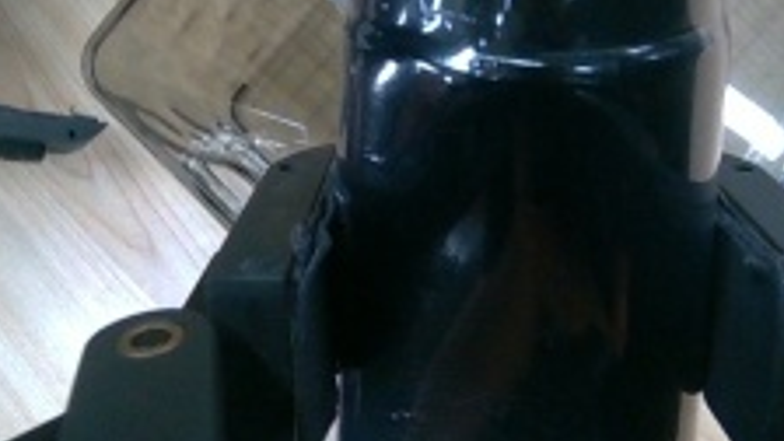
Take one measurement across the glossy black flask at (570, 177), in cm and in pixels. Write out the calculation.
True size ≈ 3.7 cm
Edge pixels: (341, 168), (708, 184)
Size in pixels = √((708 − 341)² + (184 − 168)²) = 367 px
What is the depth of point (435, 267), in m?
0.07
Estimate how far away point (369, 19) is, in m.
0.07
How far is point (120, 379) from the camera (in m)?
0.06
